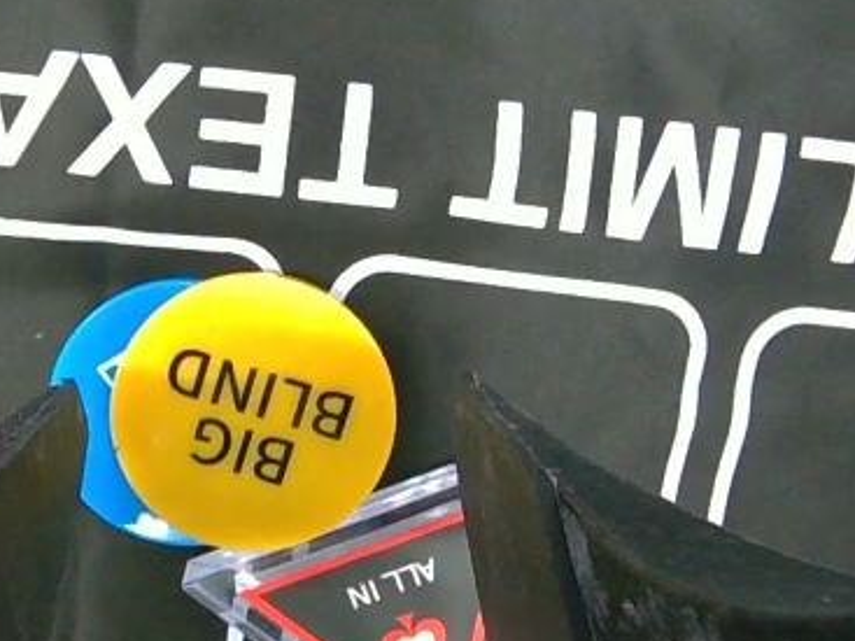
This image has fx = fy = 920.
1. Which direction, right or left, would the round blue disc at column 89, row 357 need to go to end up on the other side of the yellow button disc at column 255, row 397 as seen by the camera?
right
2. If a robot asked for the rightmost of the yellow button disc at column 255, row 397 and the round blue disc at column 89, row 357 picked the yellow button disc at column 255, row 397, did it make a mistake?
no
